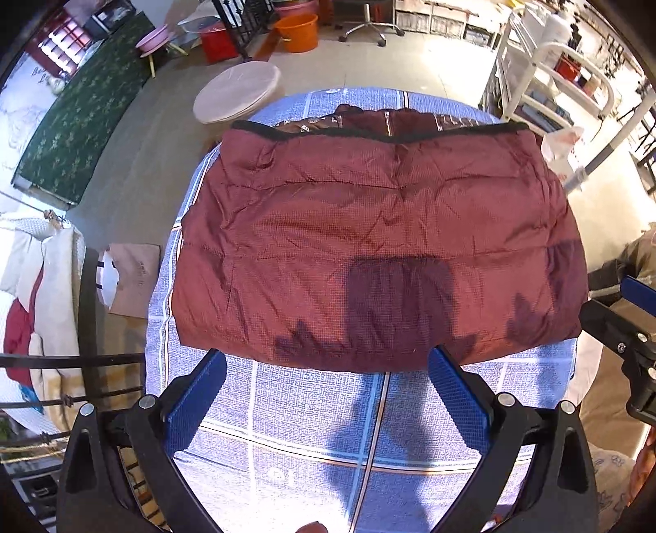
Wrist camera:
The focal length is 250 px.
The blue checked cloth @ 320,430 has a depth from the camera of 25.3 cm.
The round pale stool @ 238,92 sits 62.3 cm from the camera.
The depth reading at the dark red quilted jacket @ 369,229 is 22.8 cm.
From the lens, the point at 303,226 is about 23.7 cm away.
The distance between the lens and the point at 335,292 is 21.8 cm.
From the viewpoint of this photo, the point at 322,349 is 21.3 cm away.
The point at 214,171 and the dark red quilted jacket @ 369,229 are 19.7 cm apart.
